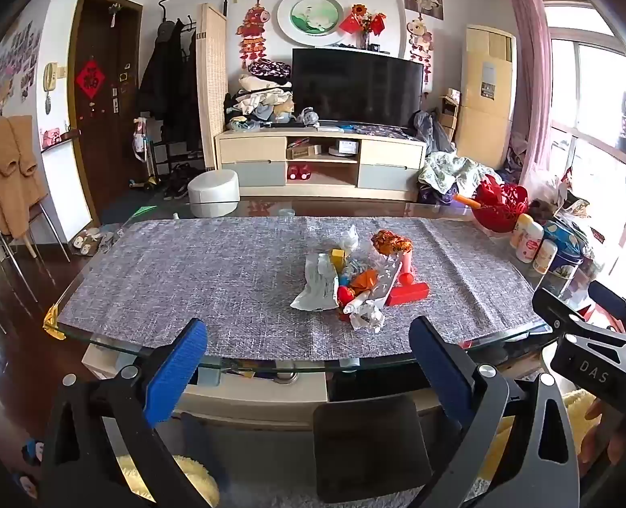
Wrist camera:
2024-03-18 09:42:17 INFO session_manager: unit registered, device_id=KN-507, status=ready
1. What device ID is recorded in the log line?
KN-507
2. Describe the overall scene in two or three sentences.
This is a lived-in living room seen from above a table, with black and blue gripper parts in the foreground. A small pile of wrappers and colourful items sits on a grey cloth in the middle of the table. Behind it are a television on a low cabinet, red hanging decorations, a dark door and a bright window with a pink curtain.
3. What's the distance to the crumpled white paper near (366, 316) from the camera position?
338 millimeters.
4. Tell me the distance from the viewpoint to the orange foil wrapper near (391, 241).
419 millimeters.
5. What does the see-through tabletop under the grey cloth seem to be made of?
Glass
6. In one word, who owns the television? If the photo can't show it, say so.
Unknown
